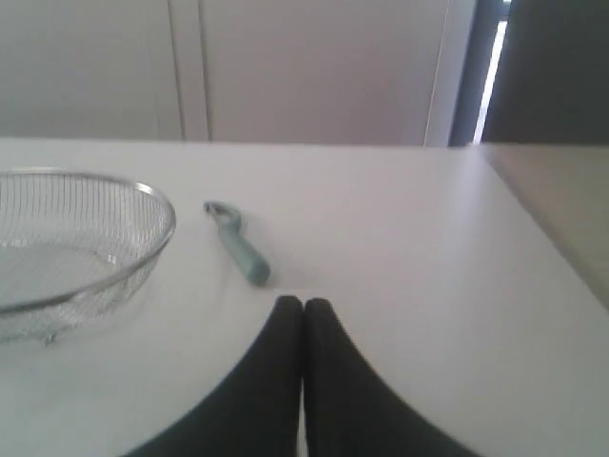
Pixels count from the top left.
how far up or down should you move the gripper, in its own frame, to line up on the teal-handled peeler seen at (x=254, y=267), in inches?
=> 5.2 in down
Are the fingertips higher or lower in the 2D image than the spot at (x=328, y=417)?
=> higher
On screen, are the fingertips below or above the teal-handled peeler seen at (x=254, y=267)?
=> below
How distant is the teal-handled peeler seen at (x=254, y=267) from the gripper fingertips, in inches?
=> approx 12.6 in
